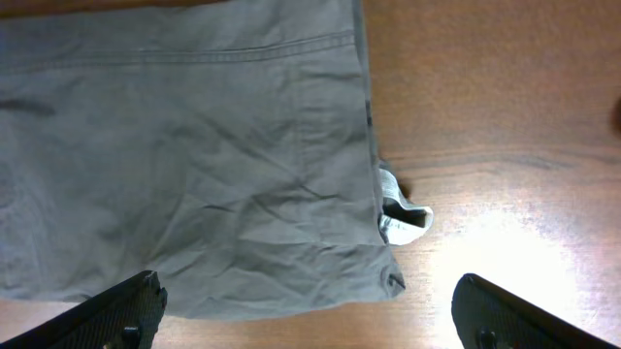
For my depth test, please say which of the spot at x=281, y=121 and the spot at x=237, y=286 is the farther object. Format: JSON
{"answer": "spot at x=237, y=286"}
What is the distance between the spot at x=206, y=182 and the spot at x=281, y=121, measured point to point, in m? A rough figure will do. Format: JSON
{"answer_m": 0.10}
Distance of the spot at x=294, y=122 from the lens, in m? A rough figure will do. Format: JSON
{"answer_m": 0.29}
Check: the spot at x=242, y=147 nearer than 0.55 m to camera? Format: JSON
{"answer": true}
